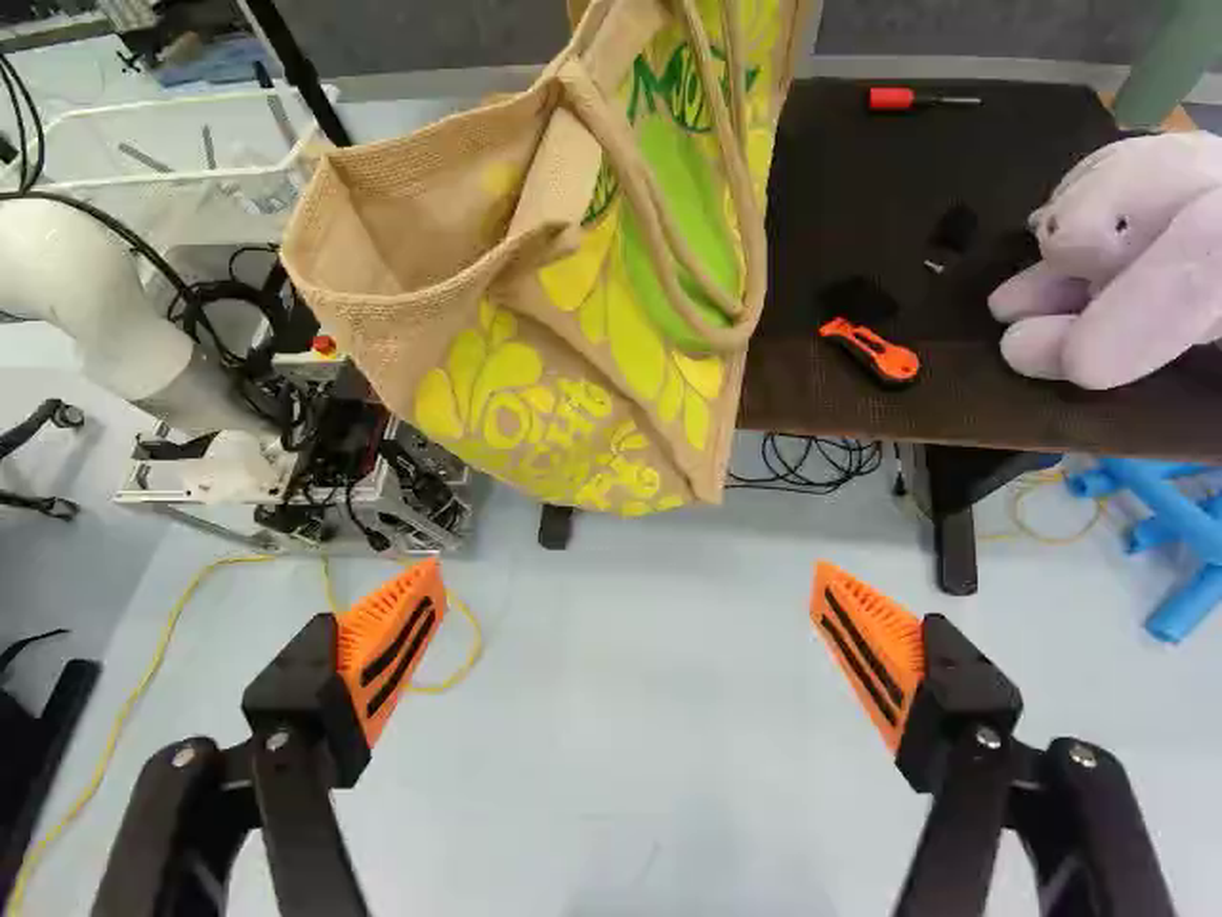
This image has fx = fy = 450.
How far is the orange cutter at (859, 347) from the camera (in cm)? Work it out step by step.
True size ≈ 10.7 cm
Edges: (819, 328), (917, 376)
Size in pixels = √((917 - 819)² + (376 - 328)²) = 109 px
Depth = focal length × true size / size in pixels = 450 × 10.7 / 109 = 44.2 cm
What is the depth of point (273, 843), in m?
0.08
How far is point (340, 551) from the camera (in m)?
1.16
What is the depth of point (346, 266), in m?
0.20
